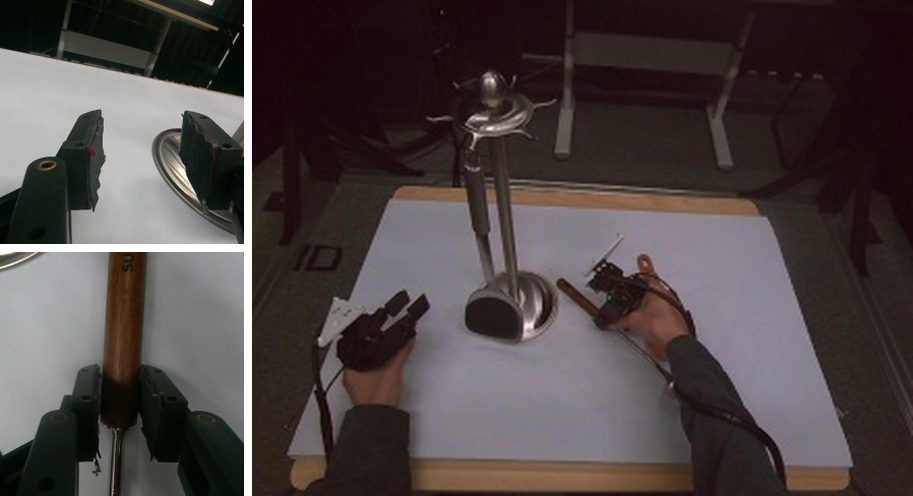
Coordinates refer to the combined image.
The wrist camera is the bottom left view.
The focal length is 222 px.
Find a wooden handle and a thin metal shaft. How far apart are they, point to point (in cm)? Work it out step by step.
Wooden handle: pixel (125, 328), depth ≈ 8.6 cm
Thin metal shaft: pixel (115, 465), depth ≈ 9.4 cm
Gap in the image plane ≈ 5.7 cm
Depth gap = 9.4 − 8.6 = 0.8 cm
Distance = √(gap in the image plane² + depth gap²) = √(5.7² + 0.8²) = 5.8 cm
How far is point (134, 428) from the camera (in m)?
0.108
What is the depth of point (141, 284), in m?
0.086
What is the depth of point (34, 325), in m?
0.116
